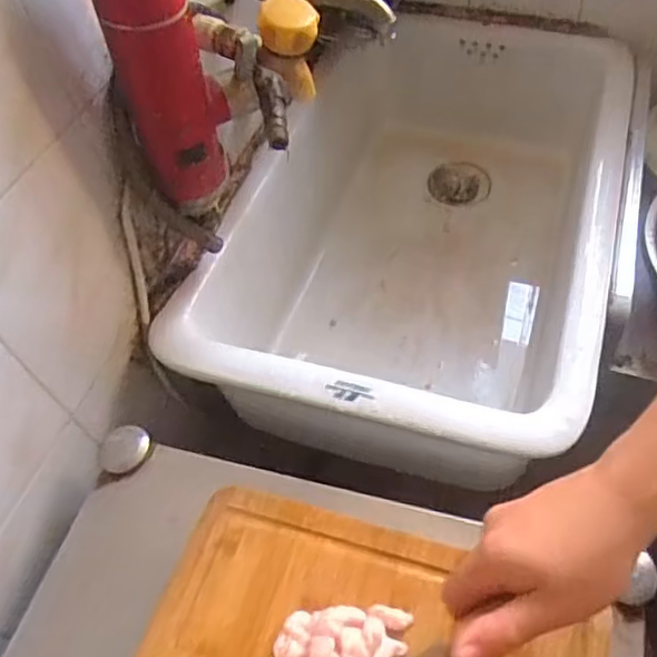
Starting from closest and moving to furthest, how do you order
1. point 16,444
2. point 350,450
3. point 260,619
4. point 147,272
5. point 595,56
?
point 260,619 → point 16,444 → point 147,272 → point 350,450 → point 595,56

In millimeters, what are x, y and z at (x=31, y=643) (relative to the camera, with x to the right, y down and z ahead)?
(-198, 210, 526)

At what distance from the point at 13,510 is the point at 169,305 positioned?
0.652 feet

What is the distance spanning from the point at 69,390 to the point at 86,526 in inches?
4.26

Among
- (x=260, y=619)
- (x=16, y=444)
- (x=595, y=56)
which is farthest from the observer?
(x=595, y=56)

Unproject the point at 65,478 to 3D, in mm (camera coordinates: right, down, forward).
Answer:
(-212, 118, 611)

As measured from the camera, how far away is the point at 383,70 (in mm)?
933

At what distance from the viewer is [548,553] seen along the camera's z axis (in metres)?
0.362

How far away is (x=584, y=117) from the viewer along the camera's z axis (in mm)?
876

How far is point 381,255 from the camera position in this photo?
0.867 meters

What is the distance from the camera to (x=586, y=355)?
22.28 inches

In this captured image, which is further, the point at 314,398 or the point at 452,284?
the point at 452,284

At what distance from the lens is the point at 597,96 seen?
856 millimetres

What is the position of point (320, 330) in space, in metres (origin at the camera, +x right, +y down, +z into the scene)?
(-0.006, -0.001, 0.840)

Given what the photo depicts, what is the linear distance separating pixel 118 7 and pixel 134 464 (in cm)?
35.1

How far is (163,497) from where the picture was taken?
1.876 feet

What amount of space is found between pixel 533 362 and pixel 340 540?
38.1cm

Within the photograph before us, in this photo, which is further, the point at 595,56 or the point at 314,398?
the point at 595,56

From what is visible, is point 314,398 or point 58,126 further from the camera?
point 314,398

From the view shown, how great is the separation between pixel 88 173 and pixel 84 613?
12.57 inches

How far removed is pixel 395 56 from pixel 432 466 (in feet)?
1.835

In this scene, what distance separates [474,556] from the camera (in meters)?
0.381

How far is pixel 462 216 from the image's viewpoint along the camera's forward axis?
2.994 feet
